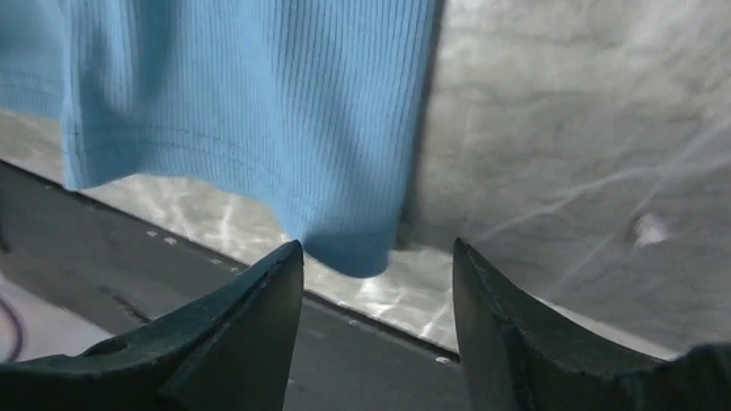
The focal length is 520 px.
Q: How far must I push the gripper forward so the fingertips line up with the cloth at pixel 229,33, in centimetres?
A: 4.3
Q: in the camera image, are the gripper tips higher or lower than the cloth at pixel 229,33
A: lower
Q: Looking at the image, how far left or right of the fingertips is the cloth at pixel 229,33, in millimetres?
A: 41 left
